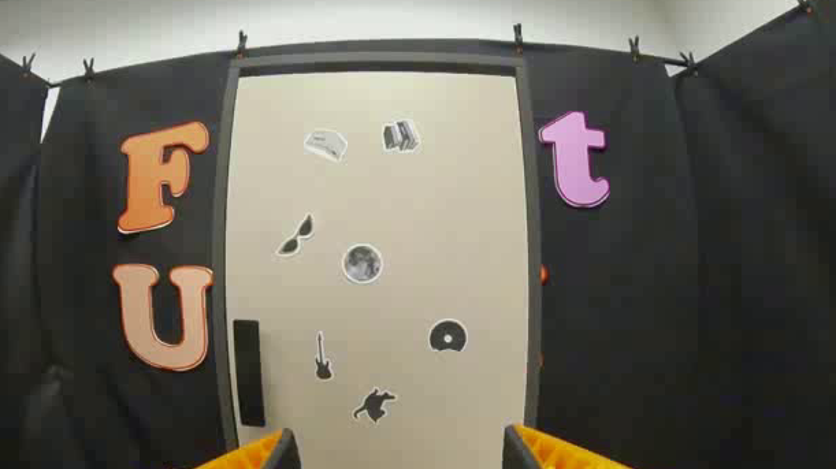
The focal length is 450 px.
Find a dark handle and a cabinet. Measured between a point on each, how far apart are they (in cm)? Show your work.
Dark handle: at (248, 372), depth ≈ 46.8 cm
Cabinet: at (379, 312), depth ≈ 49.1 cm
Gap in the image plane ≈ 16.8 cm
Depth gap = 49.1 - 46.8 = 2.3 cm
Total distance = sqrt(gap in the image plane^2 + depth gap^2) = sqrt(16.8^2 + 2.3^2) = 17.0 cm
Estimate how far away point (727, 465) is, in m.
0.784
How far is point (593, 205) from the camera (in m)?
1.025
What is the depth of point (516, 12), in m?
1.318
